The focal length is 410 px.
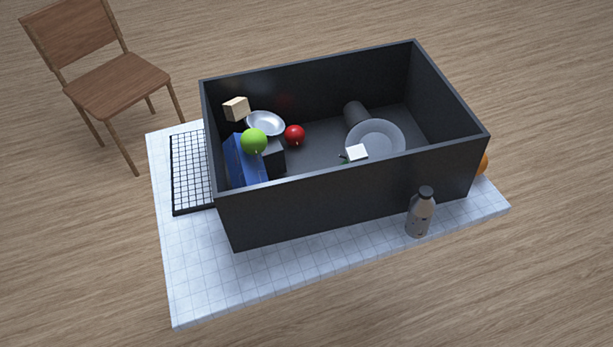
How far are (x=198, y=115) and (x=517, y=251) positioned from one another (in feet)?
6.547

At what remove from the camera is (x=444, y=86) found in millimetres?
1015

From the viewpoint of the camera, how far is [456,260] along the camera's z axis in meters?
1.917

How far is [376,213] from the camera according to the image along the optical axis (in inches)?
39.55

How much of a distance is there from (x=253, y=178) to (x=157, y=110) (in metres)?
1.990

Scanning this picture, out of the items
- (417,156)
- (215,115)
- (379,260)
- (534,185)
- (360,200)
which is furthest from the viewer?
(534,185)

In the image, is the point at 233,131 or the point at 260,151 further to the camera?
the point at 233,131

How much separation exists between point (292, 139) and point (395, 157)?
0.380 meters

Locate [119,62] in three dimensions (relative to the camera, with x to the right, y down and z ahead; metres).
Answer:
(-1.049, -0.623, 2.315)

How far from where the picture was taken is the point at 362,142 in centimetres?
112.0

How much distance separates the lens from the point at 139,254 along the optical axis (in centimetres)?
203.4

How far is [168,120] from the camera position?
267.1 centimetres

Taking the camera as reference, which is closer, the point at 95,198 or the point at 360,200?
the point at 360,200

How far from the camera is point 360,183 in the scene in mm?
898

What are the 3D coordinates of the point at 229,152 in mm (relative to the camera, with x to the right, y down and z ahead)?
(-194, -52, 1038)

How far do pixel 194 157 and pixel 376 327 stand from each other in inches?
42.75

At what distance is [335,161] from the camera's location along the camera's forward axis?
1.151m
